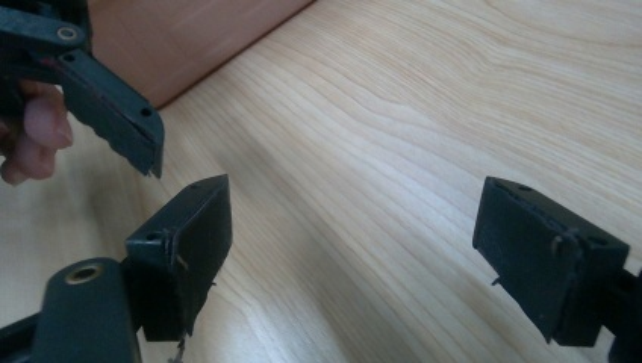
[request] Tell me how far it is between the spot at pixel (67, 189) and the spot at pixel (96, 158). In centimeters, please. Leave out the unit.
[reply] 2.6
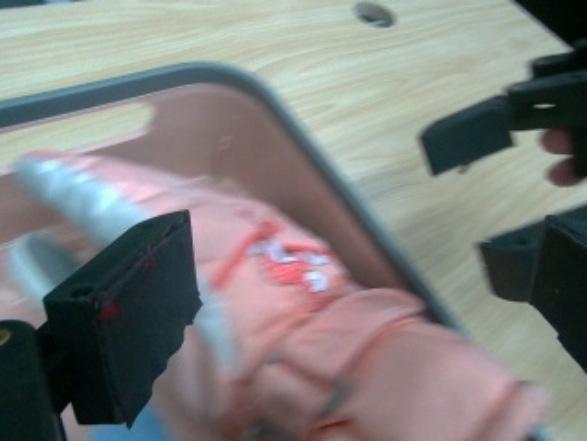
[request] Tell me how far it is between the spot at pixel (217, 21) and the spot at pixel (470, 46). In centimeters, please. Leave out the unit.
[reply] 29.2
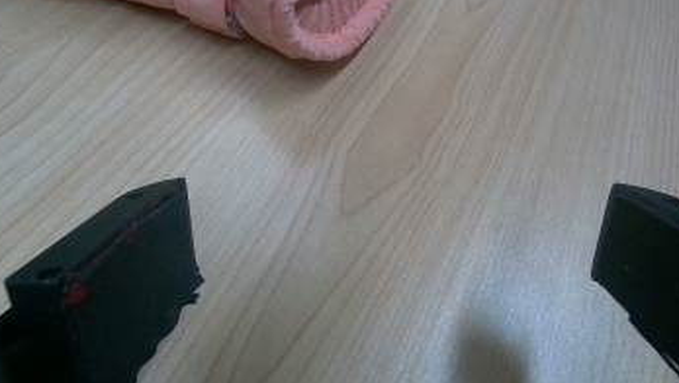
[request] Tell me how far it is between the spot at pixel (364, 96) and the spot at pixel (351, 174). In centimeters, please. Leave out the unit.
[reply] 3.7
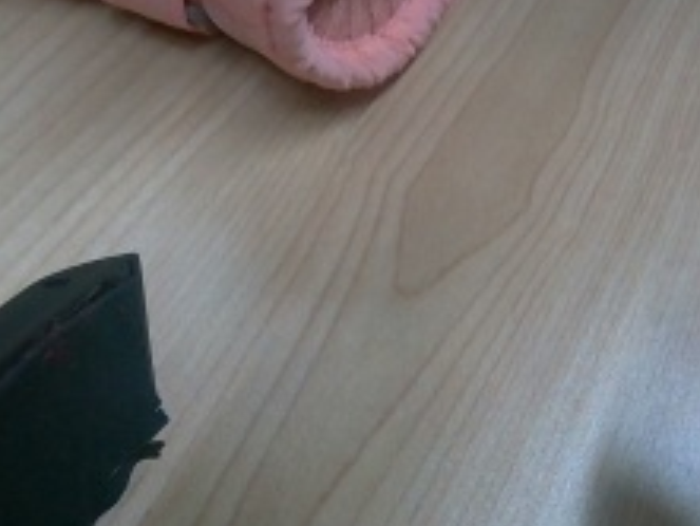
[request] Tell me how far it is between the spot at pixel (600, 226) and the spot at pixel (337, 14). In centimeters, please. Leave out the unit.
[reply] 7.8
